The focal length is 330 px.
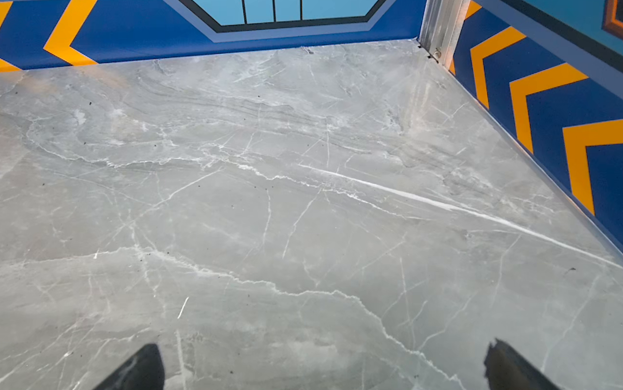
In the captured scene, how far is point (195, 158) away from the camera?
0.274 m

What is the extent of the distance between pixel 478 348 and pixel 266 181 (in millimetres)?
173

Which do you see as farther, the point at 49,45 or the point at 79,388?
the point at 49,45

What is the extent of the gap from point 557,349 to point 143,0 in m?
0.477

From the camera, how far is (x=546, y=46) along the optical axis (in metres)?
0.305

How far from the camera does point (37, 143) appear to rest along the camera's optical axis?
11.18 inches

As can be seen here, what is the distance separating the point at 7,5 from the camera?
0.350 metres

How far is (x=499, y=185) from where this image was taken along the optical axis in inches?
10.07

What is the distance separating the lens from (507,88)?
0.366 metres

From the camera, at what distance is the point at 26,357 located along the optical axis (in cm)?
17.8

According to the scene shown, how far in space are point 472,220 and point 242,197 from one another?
0.170 metres

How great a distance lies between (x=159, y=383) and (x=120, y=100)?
303 millimetres

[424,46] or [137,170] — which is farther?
[424,46]

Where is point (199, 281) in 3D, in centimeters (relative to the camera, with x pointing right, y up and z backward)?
(-6.8, -4.8, -20.5)

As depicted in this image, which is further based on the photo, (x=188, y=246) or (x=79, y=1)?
(x=79, y=1)

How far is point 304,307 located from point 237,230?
69mm

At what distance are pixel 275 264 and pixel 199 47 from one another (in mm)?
325

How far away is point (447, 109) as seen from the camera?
1.053ft

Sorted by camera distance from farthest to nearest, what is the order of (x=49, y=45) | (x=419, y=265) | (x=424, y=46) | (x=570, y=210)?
(x=424, y=46) > (x=49, y=45) > (x=570, y=210) > (x=419, y=265)

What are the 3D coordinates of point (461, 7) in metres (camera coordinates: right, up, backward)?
(0.199, 0.232, -0.408)

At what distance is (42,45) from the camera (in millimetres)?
384

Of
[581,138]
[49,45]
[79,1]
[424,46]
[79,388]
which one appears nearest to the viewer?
[79,388]

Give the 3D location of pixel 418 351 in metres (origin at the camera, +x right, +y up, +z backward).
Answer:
(0.058, -0.079, -0.178)
